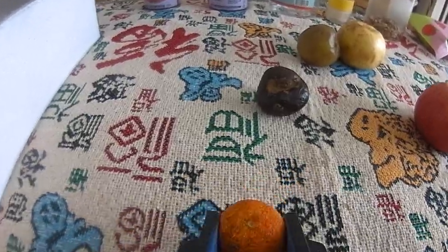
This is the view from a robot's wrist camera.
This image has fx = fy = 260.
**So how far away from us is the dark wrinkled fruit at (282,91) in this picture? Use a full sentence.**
The range from the camera to the dark wrinkled fruit at (282,91) is 19.5 centimetres.

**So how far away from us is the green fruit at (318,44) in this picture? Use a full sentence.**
The range from the camera to the green fruit at (318,44) is 25.0 centimetres.

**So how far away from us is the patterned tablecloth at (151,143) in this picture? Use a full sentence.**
The range from the camera to the patterned tablecloth at (151,143) is 17.7 centimetres.

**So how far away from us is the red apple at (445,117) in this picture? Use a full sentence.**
The range from the camera to the red apple at (445,117) is 17.9 centimetres.

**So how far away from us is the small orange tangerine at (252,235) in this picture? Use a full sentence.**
The range from the camera to the small orange tangerine at (252,235) is 9.3 centimetres.

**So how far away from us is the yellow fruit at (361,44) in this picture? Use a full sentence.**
The range from the camera to the yellow fruit at (361,44) is 25.4 centimetres.

